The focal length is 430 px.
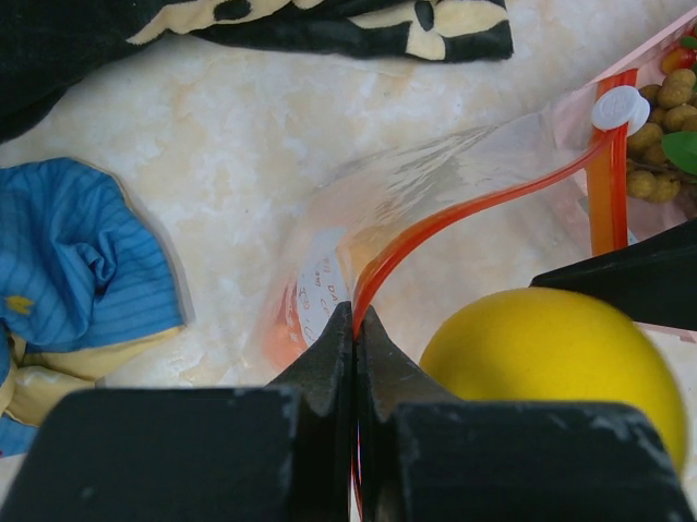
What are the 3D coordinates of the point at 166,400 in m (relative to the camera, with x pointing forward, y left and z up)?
(0.034, 0.015, -0.011)

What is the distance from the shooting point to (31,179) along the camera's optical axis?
0.366 meters

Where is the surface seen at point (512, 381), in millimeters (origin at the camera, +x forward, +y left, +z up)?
(113, -44, -33)

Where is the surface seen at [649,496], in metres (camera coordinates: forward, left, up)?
(0.029, -0.021, -0.016)

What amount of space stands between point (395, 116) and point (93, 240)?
276 millimetres

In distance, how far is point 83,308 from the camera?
332mm

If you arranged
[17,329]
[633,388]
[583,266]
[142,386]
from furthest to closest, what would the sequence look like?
[142,386] → [17,329] → [583,266] → [633,388]

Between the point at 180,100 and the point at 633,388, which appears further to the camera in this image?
the point at 180,100

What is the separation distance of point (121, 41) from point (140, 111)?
0.232 ft

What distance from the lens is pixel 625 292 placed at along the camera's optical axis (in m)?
0.145

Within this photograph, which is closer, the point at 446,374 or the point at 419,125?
the point at 446,374

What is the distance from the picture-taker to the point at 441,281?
1.220ft

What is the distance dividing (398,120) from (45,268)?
31.3cm

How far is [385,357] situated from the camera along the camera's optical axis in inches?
3.80

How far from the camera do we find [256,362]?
36.3 cm

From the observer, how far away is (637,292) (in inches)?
5.66

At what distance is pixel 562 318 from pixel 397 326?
0.252 m

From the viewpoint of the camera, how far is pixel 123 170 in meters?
0.374

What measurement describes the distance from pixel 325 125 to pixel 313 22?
0.287ft

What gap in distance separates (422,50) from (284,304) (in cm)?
25.2

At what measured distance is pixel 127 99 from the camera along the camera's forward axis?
379 millimetres

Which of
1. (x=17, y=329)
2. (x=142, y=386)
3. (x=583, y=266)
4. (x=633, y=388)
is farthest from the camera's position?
(x=142, y=386)

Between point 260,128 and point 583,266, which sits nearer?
point 583,266
